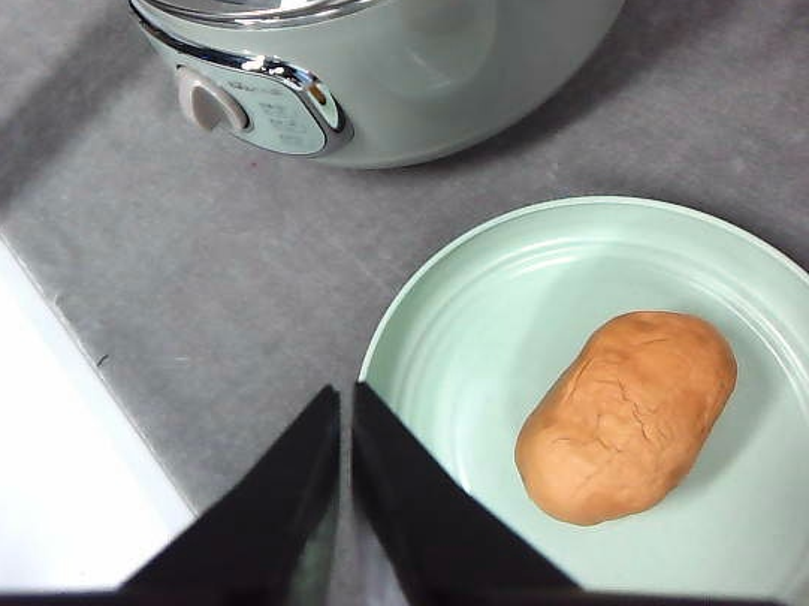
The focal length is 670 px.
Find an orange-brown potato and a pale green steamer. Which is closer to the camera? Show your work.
Orange-brown potato: pixel (625, 413), depth ≈ 23.3 cm
Pale green steamer: pixel (420, 51), depth ≈ 26.1 cm
Depths: 23.3 < 26.1
Closer to the camera: orange-brown potato
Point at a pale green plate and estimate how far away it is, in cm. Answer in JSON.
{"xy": [510, 322], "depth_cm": 30.9}
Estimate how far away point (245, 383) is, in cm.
34.9
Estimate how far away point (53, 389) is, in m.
0.39
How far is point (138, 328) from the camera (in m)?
0.38
